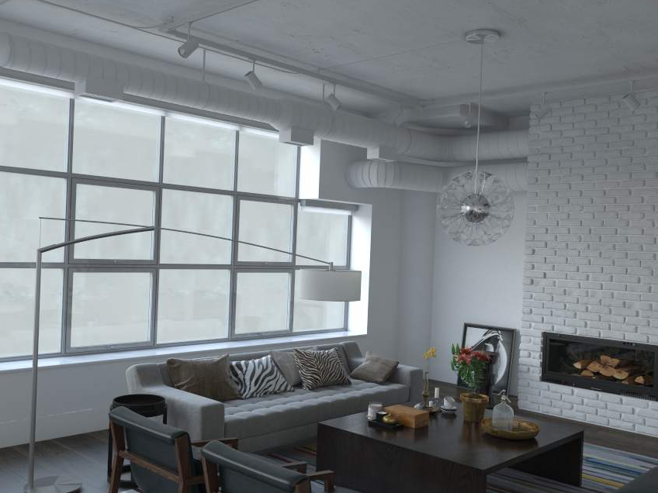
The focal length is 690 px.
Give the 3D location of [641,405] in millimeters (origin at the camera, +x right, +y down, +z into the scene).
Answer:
(2907, 1485, 6416)

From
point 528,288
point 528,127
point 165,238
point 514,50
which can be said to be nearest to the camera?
point 514,50

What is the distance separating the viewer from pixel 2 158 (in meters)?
18.3

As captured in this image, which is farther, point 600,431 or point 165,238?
point 165,238

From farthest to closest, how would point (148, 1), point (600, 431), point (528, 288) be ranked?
point (528, 288), point (600, 431), point (148, 1)

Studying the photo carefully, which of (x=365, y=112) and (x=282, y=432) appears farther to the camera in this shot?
(x=365, y=112)

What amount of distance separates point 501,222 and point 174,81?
2752mm

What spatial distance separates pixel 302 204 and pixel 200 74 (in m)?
2.01

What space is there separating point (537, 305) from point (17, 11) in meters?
5.43

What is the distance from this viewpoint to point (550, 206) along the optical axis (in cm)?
708

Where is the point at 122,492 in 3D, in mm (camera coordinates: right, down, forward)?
(-1310, 1566, 4350)

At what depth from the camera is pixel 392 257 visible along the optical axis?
340 inches

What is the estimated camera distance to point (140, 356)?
238 inches

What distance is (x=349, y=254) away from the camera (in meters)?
8.53

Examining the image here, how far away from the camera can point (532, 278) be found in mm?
7205

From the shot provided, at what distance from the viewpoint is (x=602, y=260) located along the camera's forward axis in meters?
6.70

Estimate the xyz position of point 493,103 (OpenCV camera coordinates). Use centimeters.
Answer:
(175, -152, 735)

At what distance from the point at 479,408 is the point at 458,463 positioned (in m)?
1.02

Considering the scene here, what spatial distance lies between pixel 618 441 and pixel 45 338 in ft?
56.0

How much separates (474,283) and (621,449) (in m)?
2.87

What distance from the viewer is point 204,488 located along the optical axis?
354 centimetres

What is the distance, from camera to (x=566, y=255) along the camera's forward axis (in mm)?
6949

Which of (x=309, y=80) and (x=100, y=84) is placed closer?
(x=100, y=84)
